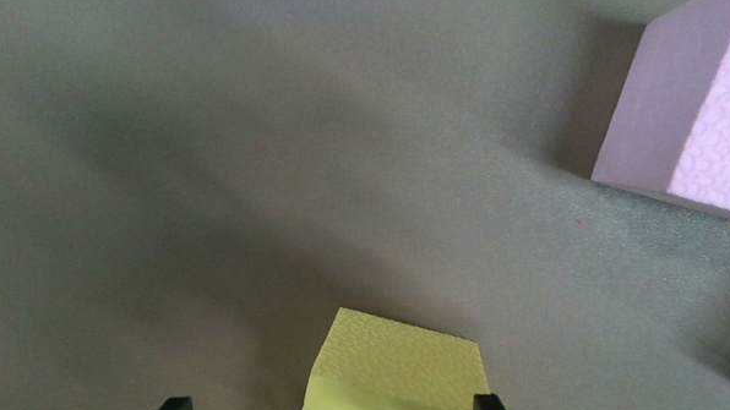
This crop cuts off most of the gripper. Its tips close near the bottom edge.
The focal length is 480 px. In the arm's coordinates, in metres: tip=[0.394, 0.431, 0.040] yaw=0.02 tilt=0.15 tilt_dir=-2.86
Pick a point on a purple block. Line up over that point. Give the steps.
Purple block: at (679, 142)
Going straight down, the gripper lands at: (333, 403)
Offset right in the image ≈ 0.098 m
Offset up in the image ≈ 0.086 m
Image right, in the arm's axes = (cos(yaw), sin(yaw)) = (cos(0.02), sin(0.02)) = (1.000, 0.020)
Image up, in the arm's axes = (-sin(yaw), cos(yaw)) = (-0.020, 1.000)
Move = offset right · image right + offset up · image up = 0.098 · (1.000, 0.020) + 0.086 · (-0.020, 1.000) = (0.096, 0.088) m
Goal = tip + move = (0.394, 0.431) + (0.096, 0.088) = (0.490, 0.519) m
Length of the move = √(0.096² + 0.088²) = 0.130 m
Lined up already (within 0.02 m)? 0.130 ≥ 0.02, so no
